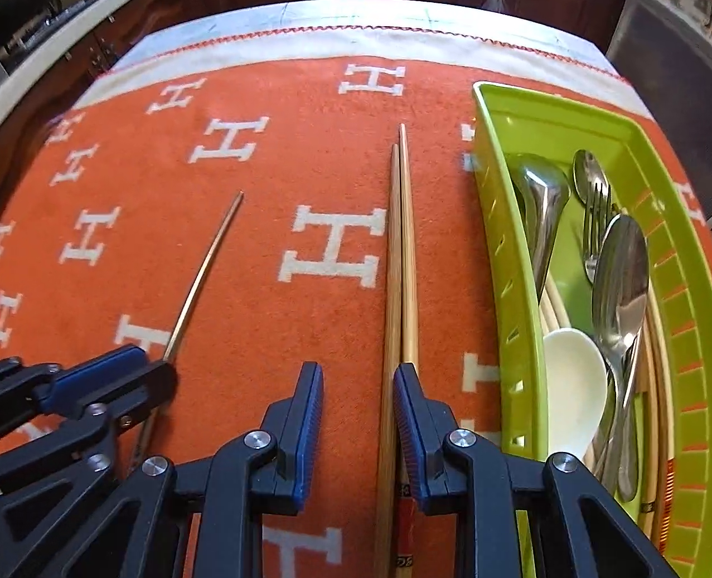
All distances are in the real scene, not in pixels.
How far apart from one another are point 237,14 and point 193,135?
291 millimetres

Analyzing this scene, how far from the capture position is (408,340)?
13.6cm

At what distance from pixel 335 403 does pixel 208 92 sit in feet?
0.847

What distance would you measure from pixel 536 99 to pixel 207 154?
7.99 inches

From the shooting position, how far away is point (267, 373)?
0.139m

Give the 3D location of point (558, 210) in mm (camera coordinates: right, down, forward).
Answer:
(96, -37, 139)

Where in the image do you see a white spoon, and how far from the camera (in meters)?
(572,383), 0.109 meters

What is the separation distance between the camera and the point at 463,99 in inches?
8.21

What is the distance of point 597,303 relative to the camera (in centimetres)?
11.7

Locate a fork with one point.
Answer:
(598,210)

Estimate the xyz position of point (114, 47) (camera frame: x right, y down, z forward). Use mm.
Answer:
(-450, -451, 391)

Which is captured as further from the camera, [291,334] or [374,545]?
[291,334]

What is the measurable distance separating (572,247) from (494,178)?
64mm

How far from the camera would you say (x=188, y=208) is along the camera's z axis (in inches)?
7.04

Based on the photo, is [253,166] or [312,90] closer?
[253,166]

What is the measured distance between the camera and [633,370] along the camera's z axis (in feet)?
0.368

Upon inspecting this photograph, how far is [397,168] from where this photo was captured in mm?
177

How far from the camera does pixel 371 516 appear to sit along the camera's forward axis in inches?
4.45

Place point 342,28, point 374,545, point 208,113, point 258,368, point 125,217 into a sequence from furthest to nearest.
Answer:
point 342,28, point 208,113, point 125,217, point 258,368, point 374,545
